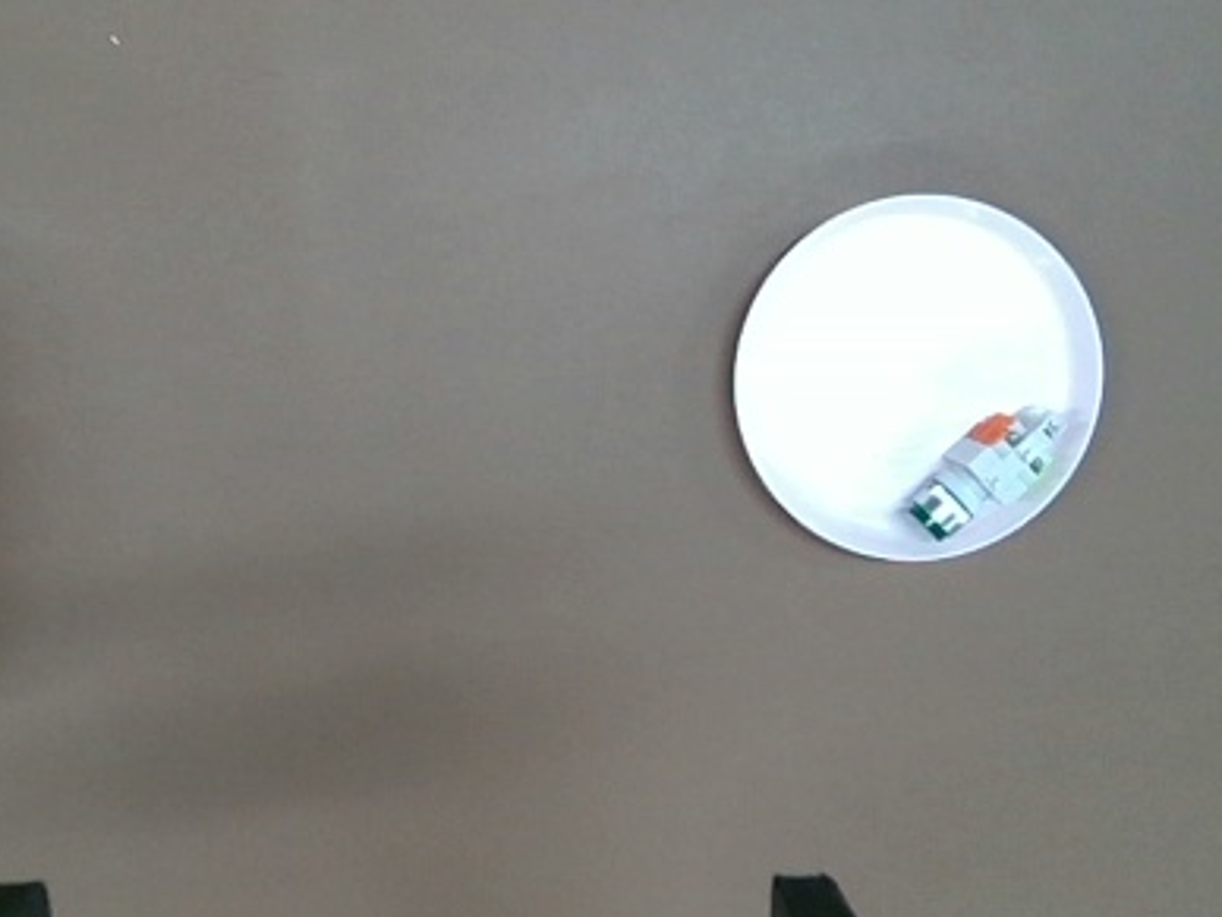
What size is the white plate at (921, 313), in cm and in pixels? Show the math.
Physical span: about 18.5 cm
Edge pixels: (735, 378), (1100, 378)
Span in the image = 1100 - 735 = 365 px
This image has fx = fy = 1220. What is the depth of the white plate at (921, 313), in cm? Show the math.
Distance from the camera = focal length * physical span / span in the image = 1220 * 18.5 / 365 = 61.8 cm
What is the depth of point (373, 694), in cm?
65.9
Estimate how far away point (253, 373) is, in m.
0.64
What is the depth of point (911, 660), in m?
0.65
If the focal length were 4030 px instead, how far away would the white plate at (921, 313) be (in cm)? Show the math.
Distance from the camera = focal length * physical span / span in the image = 4030 * 18.5 / 365 = 204.3 cm
